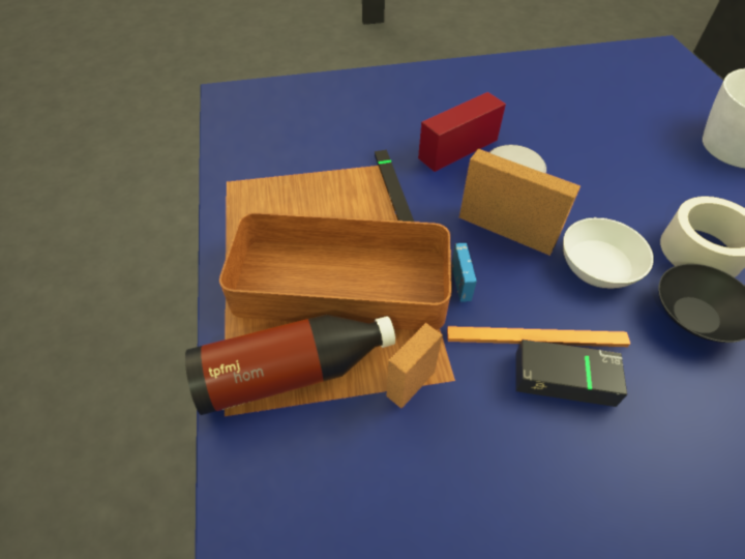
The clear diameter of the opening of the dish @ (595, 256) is 10.0 centimeters.
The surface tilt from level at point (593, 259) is 0°.
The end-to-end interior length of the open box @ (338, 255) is 24.7 centimeters.
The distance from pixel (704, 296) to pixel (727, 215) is 12.2 centimeters.
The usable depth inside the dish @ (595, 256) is 2.6 centimeters.
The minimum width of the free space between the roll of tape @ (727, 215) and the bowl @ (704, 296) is 0.9 centimeters.
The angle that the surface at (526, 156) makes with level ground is 0°.
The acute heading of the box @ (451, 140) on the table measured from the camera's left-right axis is 36°.
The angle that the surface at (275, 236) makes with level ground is 89°.
